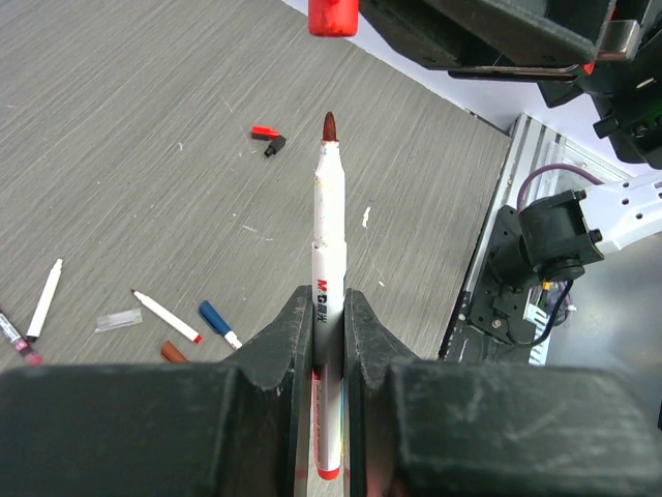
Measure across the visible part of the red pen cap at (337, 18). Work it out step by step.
Physical size: about 1.1 cm
Edge pixels: (308, 18), (358, 18)
Size in the image = 358 - 308 = 50 px
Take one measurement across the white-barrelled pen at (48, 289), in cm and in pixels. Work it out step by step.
Physical size: about 8.3 cm
Edge pixels: (30, 341), (60, 259)
Size in the image = sqrt((60 - 30)^2 + (341 - 259)^2) = 87 px
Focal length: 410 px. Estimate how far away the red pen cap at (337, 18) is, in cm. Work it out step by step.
Depth = focal length * physical size / size in the image = 410 * 1.1 / 50 = 9.0 cm
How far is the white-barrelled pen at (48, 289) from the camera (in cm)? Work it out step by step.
Depth = focal length * physical size / size in the image = 410 * 8.3 / 87 = 39.1 cm
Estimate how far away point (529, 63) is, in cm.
11.9
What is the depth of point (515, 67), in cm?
12.8
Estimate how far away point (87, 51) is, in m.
0.517
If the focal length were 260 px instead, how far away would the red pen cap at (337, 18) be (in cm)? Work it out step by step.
Depth = focal length * physical size / size in the image = 260 * 1.1 / 50 = 5.7 cm
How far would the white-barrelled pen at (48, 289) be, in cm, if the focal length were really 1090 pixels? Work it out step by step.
Depth = focal length * physical size / size in the image = 1090 * 8.3 / 87 = 104.0 cm
